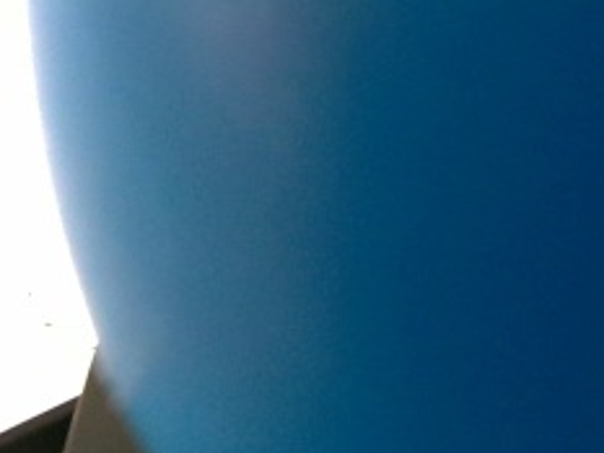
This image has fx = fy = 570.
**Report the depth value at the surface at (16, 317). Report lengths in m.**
0.187 m

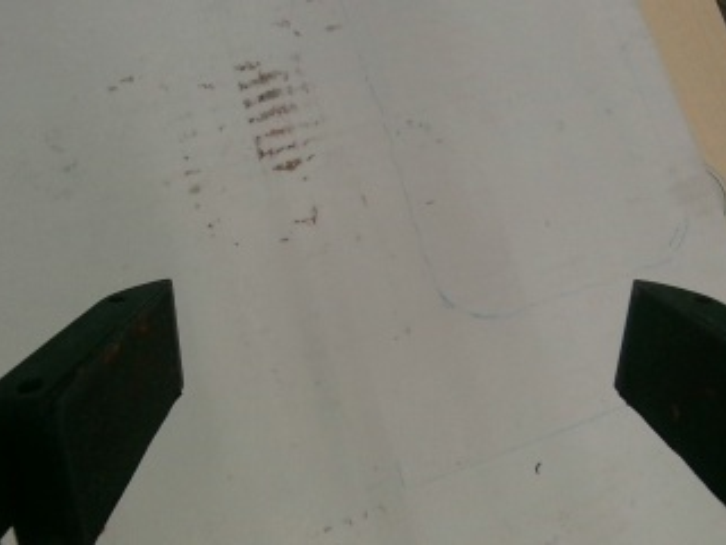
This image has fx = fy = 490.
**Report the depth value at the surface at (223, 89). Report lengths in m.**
0.286 m

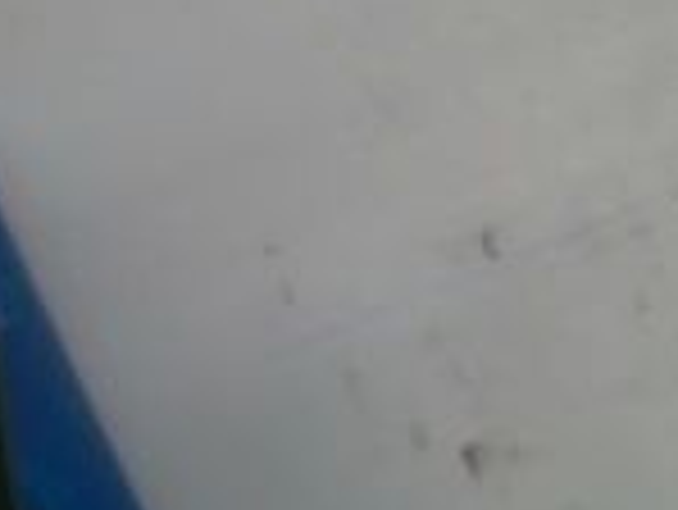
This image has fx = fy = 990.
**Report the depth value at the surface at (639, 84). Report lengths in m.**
0.221 m

